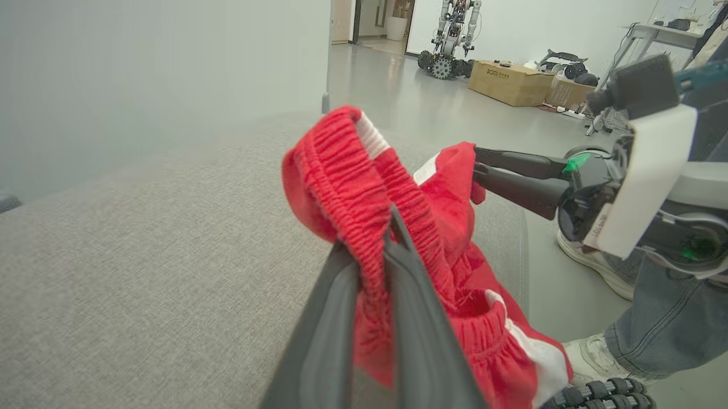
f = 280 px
[request] Estimate depth: the surface at column 351, row 38.
[reply] It's roughly 3.85 metres from the lens.
[request] From the camera, how far is the surface at column 602, row 135?
[reply] I'd estimate 1.95 metres.
[request] distance camera the surface at column 522, row 16
[reply] I'd say 2.79 metres.
[request] What's the camera's distance to the surface at column 509, row 83?
[reply] It's roughly 2.22 metres from the lens.
